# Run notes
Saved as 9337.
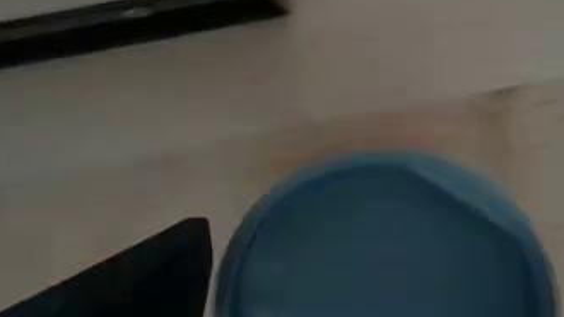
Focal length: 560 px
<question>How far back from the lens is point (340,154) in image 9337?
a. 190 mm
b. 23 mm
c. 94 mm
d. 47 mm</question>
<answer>a</answer>
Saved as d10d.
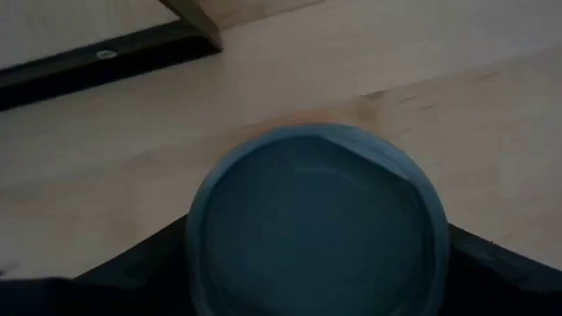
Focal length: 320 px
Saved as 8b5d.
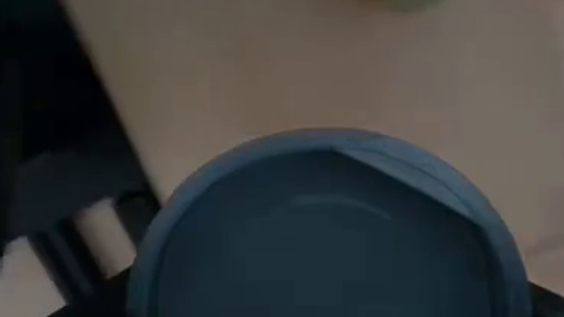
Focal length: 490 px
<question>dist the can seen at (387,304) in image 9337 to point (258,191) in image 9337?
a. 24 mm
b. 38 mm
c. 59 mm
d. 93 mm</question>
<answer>d</answer>
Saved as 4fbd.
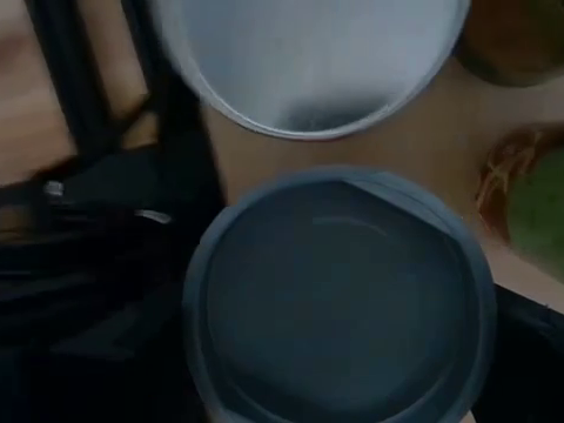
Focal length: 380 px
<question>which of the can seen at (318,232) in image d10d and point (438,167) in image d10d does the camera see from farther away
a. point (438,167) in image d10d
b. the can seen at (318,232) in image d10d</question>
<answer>a</answer>
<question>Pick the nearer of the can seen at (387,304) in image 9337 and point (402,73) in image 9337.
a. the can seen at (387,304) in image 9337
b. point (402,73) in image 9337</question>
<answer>a</answer>
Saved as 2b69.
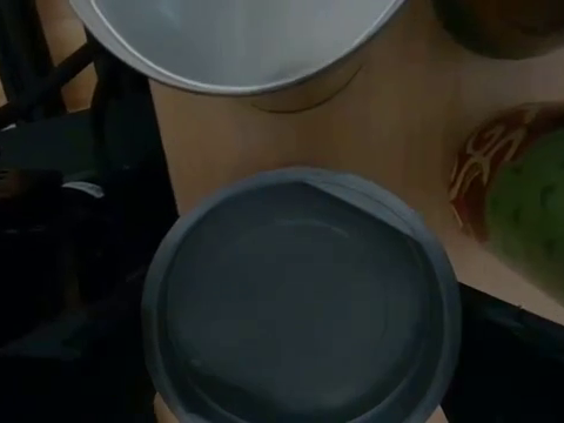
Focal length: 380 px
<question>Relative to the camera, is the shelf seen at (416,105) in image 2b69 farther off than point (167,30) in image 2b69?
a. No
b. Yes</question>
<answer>b</answer>
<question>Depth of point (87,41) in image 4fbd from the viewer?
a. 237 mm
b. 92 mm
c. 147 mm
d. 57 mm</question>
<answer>a</answer>
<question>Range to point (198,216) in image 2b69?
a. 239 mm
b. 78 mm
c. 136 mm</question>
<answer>b</answer>
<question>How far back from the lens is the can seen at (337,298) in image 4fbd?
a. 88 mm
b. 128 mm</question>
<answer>a</answer>
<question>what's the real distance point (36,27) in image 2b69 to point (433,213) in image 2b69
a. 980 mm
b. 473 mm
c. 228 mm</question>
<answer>c</answer>
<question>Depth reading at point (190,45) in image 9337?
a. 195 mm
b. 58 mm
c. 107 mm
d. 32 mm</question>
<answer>a</answer>
